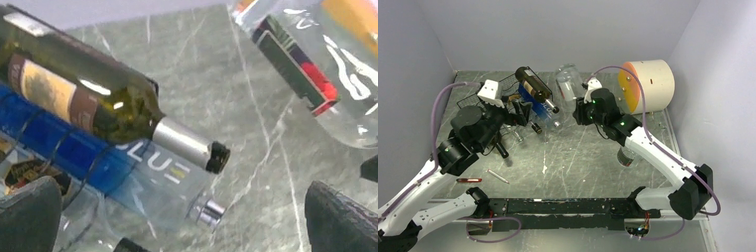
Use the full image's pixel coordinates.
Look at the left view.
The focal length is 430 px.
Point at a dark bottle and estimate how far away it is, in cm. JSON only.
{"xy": [69, 87], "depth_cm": 39.2}
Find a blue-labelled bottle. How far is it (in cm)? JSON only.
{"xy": [78, 156], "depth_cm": 47.0}
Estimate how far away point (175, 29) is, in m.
0.714
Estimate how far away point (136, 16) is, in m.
0.717
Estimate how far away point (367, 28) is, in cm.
29.7
